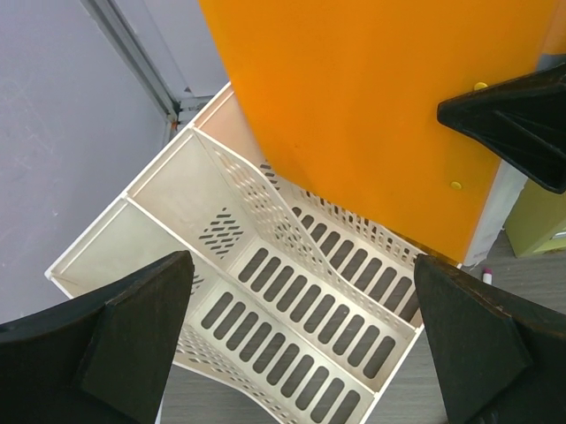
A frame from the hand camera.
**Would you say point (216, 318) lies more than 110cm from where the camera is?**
No

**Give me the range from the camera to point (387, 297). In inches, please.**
Approximately 20.0in

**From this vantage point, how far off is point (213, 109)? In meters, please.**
Approximately 0.355m

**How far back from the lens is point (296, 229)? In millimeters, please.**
Approximately 388mm

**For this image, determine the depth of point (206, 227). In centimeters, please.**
Approximately 44.4cm

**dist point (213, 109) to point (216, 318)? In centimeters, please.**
Approximately 30.4cm

